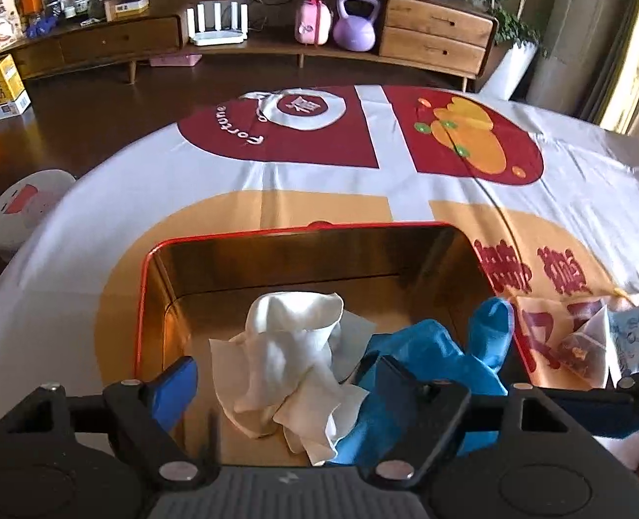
Which sits in front relative to the camera, the spot seen at (25, 202) or the red-rimmed gold tin box seen at (153, 261)?
the red-rimmed gold tin box

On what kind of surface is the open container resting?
A table covered with a printed tablecloth

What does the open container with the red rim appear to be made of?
It appears to be made of shiny, gold-coloured metal.

How far is it from the red-rimmed gold tin box seen at (153, 261) over to the point at (534, 84)?
82.9 inches

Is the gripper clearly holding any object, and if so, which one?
No, the gripper does not appear to be holding anything.

In terms of depth, which comes first from the camera: the point at (332, 407) or the point at (390, 266)?
the point at (332, 407)

How much more depth does the long wooden cabinet seen at (291, 40) have than the point at (225, 385)?
50.1 inches

